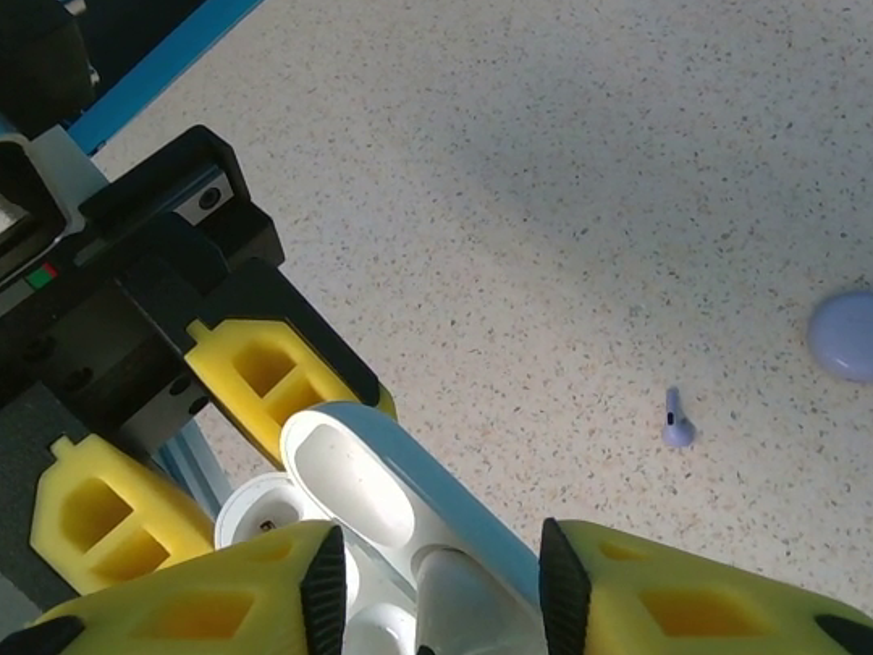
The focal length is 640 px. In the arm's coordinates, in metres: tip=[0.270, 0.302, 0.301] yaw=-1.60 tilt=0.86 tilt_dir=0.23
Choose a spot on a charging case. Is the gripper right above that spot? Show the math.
Charging case: at (359, 474)
Spot straight below the gripper: (458, 550)
Gap right in the picture ≈ -0.017 m
Gap up in the picture ≈ 0.013 m
Picture right, in the arm's axes = (cos(yaw), sin(yaw)) = (cos(-1.60), sin(-1.60)) = (-0.029, -1.000)
Picture up, in the arm's axes = (-sin(yaw), cos(yaw)) = (1.000, -0.029)
Move = gap right × picture right + gap up × picture up = -0.017 × (-0.029, -1.000) + 0.013 × (1.000, -0.029) = (0.013, 0.017) m
Goal = tip + move = (0.270, 0.302) + (0.013, 0.017) = (0.283, 0.319) m
Distance to move = √(0.013² + 0.017²) = 0.021 m
Lined up (within 0.02 m)? 0.021 ≥ 0.02, so no
